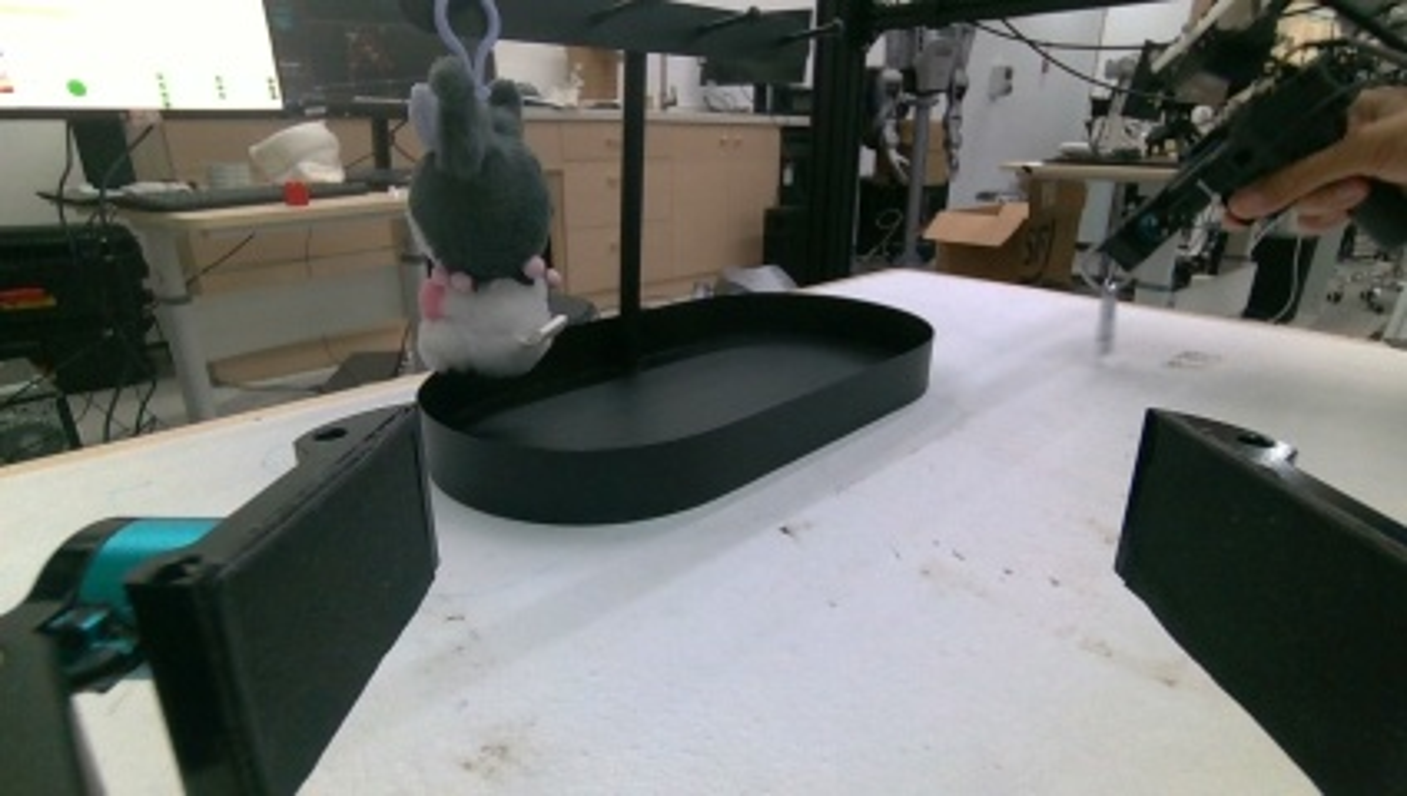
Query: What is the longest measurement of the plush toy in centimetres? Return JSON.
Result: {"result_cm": 12.1}
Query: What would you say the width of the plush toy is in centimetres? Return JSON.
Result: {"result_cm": 5.5}
